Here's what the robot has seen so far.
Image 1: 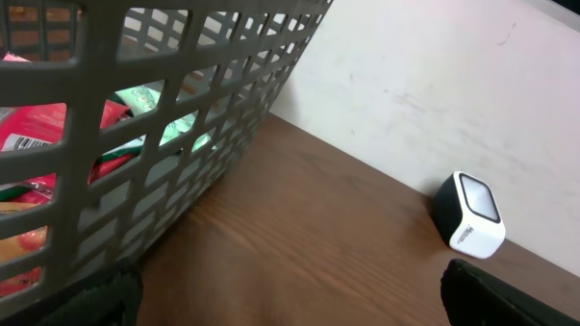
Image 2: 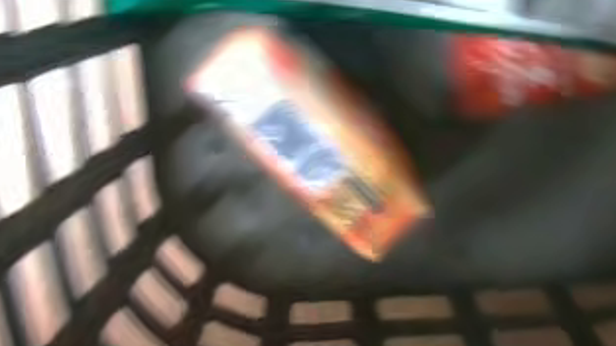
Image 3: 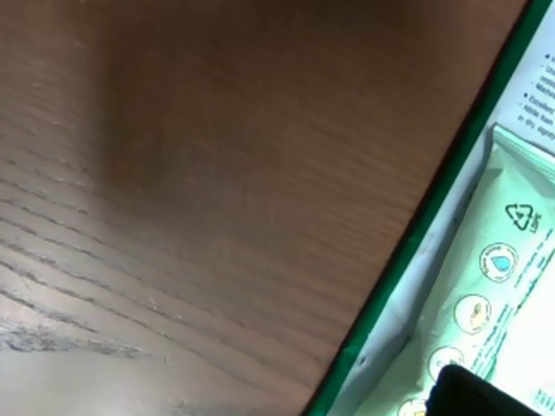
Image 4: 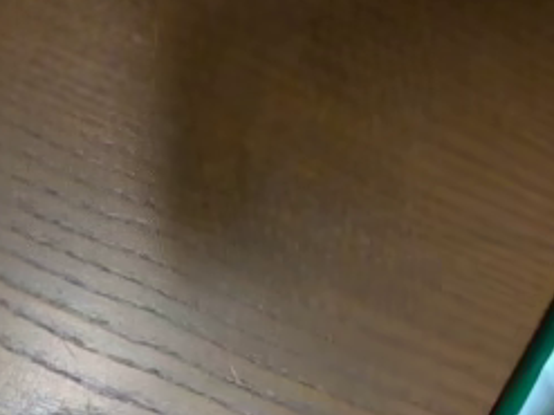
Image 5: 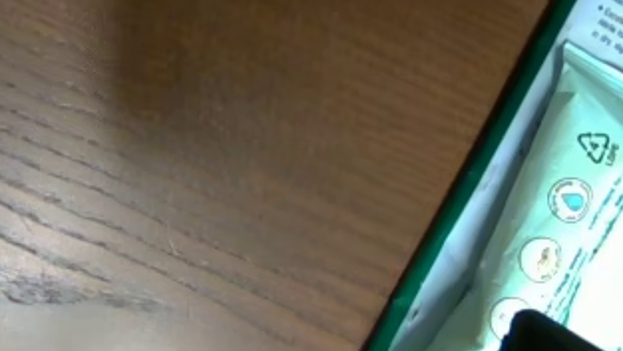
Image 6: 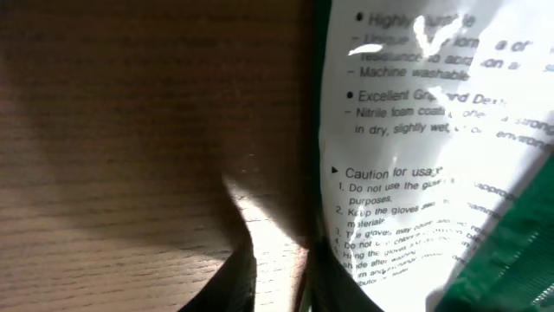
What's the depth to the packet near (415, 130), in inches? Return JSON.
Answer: {"value_in": 3.2}
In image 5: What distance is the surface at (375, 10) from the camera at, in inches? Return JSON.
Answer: {"value_in": 7.9}
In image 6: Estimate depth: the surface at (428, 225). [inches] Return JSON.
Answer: {"value_in": 4.1}
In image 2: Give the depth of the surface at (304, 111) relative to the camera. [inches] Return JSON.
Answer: {"value_in": 7.0}
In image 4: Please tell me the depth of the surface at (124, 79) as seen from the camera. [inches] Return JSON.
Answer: {"value_in": 7.6}
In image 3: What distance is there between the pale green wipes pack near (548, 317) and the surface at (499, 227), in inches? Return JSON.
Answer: {"value_in": 1.4}
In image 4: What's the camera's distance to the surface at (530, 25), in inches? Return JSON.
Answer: {"value_in": 7.8}
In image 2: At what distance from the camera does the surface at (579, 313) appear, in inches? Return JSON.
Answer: {"value_in": 8.5}
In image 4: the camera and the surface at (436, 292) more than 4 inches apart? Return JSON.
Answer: {"value": true}
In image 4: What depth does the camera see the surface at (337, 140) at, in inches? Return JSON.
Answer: {"value_in": 7.8}
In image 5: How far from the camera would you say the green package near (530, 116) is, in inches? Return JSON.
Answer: {"value_in": 8.2}
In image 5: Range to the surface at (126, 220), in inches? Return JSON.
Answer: {"value_in": 7.8}
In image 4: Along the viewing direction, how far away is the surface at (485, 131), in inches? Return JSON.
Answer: {"value_in": 7.9}
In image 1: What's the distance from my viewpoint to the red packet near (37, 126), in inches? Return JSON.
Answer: {"value_in": 9.1}
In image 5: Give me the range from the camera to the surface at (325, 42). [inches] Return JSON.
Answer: {"value_in": 7.9}
